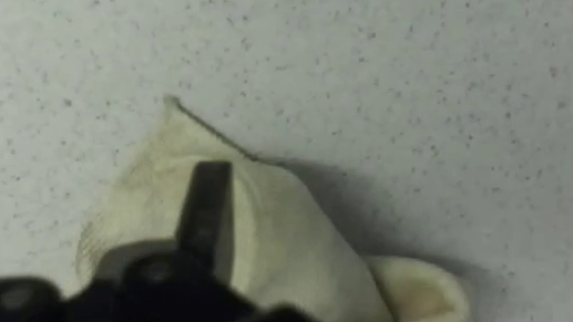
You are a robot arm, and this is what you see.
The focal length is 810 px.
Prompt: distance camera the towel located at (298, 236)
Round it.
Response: 0.32 meters.

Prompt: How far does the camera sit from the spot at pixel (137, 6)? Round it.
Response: 0.31 meters.

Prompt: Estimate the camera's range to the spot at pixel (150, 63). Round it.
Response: 0.32 meters.

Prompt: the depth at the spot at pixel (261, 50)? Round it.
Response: 0.32 meters.

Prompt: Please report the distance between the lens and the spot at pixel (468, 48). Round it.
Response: 0.32 meters.

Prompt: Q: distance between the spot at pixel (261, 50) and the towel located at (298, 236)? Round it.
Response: 0.07 meters.

